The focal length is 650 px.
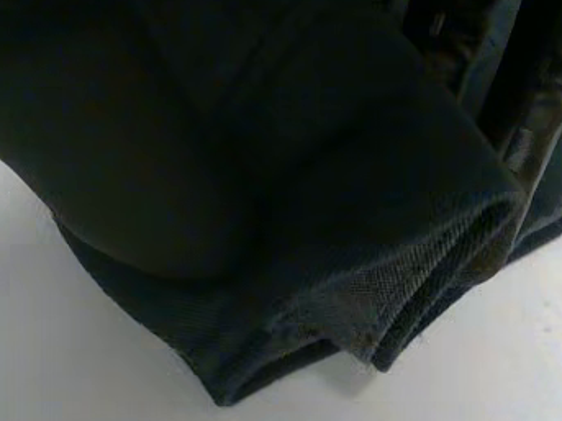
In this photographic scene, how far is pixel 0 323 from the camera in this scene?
12.2 centimetres

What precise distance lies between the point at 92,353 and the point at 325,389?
4.8 centimetres

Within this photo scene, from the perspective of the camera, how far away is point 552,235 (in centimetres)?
17.0

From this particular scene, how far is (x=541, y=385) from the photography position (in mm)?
152

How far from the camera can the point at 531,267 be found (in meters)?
0.17

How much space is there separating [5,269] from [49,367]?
0.02m

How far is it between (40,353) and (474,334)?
97mm

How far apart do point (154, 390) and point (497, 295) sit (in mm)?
86

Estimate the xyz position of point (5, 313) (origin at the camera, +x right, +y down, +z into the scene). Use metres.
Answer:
(-0.053, 0.020, 0.123)

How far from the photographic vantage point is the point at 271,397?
130 millimetres

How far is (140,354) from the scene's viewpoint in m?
0.13

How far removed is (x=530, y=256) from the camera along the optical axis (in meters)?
0.17

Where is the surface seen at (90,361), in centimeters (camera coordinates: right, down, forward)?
(-3.7, 2.9, 12.3)

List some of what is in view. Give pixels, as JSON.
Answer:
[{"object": "cloth", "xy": [405, 272]}]

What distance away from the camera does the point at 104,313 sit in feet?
0.42
